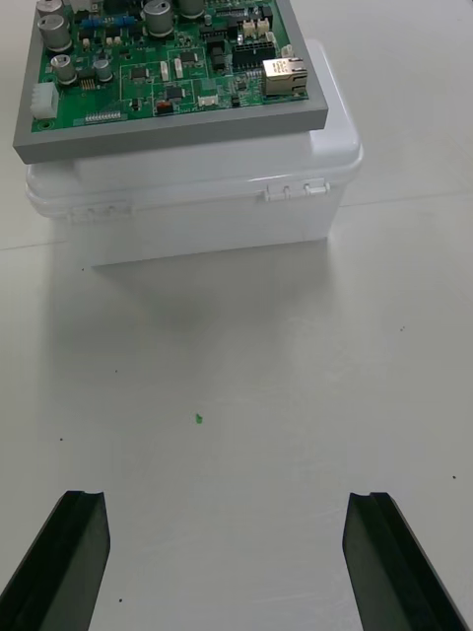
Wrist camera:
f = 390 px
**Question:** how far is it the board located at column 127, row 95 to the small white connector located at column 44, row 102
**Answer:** 50 millimeters.

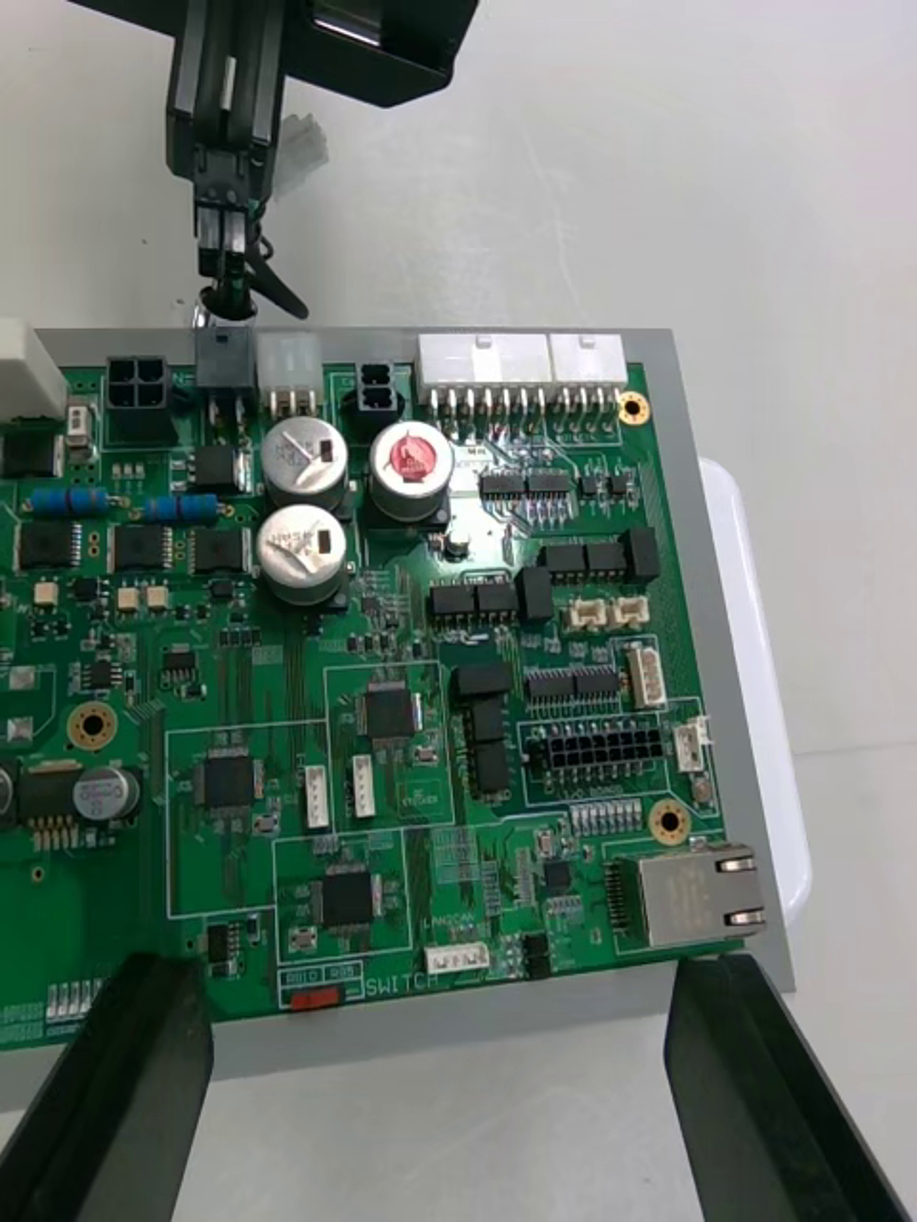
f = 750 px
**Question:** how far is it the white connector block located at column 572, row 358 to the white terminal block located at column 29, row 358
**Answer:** 116 millimeters.

